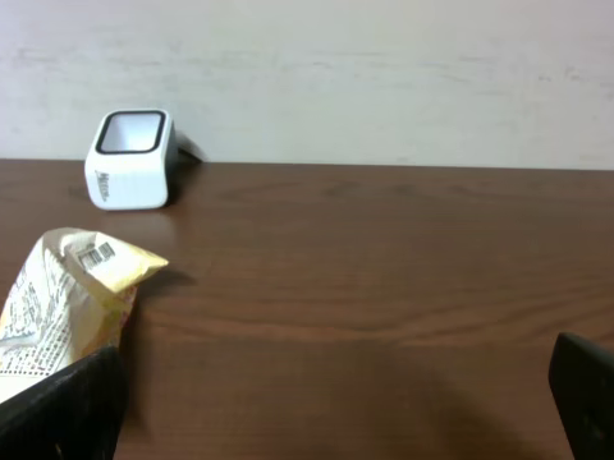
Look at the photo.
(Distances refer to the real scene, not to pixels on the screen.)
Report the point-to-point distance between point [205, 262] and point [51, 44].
38.5 centimetres
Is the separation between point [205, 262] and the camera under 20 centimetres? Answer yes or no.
No
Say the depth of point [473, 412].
25.7 centimetres
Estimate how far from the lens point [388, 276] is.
37.6 centimetres
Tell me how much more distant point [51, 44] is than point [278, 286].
17.9 centimetres
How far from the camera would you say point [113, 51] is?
54.4 centimetres
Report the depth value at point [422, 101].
53.8 centimetres
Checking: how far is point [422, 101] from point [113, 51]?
40.6 centimetres
